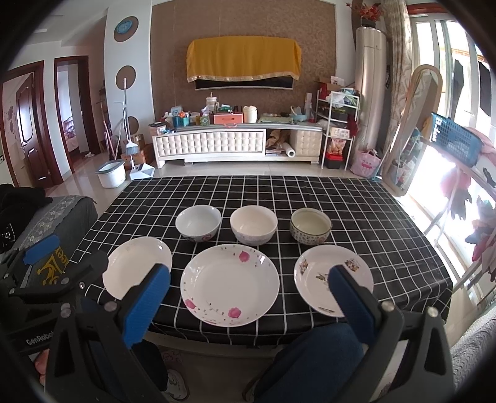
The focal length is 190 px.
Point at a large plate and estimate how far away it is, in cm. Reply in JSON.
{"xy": [229, 284], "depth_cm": 36.0}
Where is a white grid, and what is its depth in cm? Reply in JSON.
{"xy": [371, 224], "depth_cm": 51.2}
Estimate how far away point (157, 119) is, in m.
1.90
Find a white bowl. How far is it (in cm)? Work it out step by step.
Position in the image: (254, 224)
Opposite edges: (231, 225), (276, 225)
Size in pixels = 276 - 231 = 45 px
True size: about 10.8 cm
Distance from the camera = focal length * true size / size in pixels = 190 * 10.8 / 45 = 45.6 cm
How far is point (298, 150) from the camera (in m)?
1.86
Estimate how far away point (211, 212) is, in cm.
48.5
